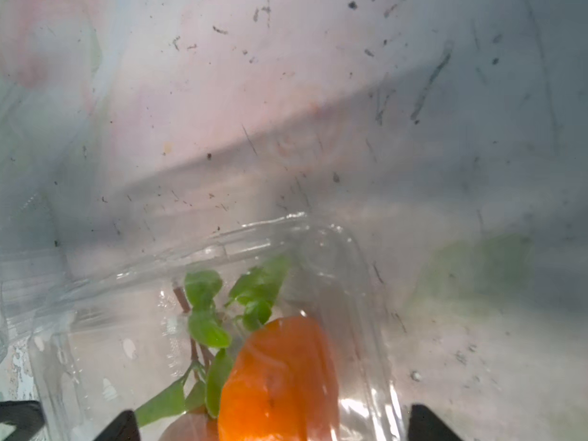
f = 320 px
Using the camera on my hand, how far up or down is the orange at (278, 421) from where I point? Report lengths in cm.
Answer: 1.7cm down
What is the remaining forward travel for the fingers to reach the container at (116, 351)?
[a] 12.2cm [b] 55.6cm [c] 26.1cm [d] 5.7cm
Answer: [a] 12.2cm
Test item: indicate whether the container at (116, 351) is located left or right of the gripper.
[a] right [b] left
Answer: [b] left
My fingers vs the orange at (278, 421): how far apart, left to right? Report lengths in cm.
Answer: 0.4cm right
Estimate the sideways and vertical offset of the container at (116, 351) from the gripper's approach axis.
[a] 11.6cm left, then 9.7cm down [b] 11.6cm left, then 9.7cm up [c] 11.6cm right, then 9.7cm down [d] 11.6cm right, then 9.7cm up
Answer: [a] 11.6cm left, then 9.7cm down
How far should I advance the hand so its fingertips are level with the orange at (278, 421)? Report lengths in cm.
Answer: 1.2cm
